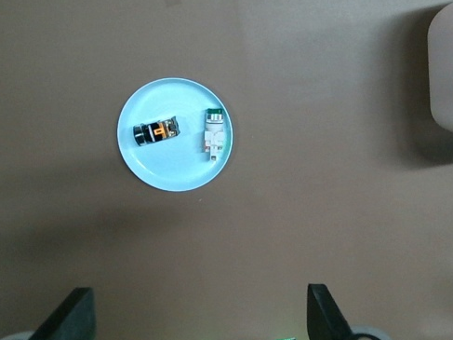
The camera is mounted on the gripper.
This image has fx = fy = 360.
The side of the gripper that the blue plate near x=176, y=166 is on is the left.
The image puts the blue plate near x=176, y=166 at a depth of 60.3 cm.
Aligning the fingers with the blue plate near x=176, y=166, as seen in the wrist camera, takes a vertical move of 0.7 cm up.
